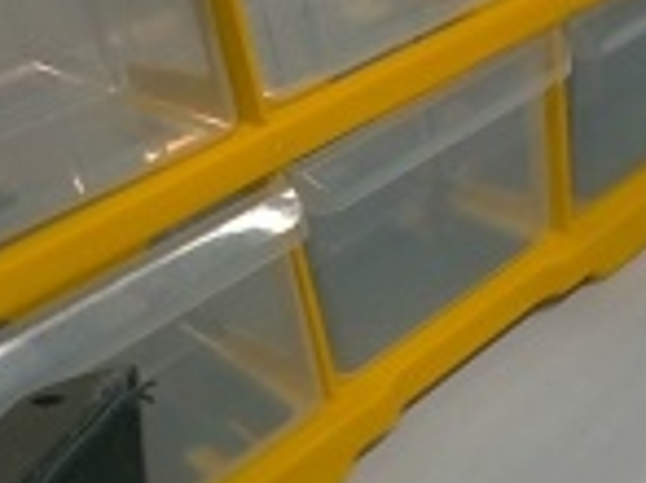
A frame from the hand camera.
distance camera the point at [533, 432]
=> Somewhere near 306 mm.
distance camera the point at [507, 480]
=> Somewhere near 289 mm.
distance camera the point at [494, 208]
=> Somewhere near 337 mm.
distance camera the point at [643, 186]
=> Somewhere near 380 mm.
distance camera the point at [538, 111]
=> Somewhere near 334 mm.
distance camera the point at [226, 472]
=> Somewhere near 279 mm.
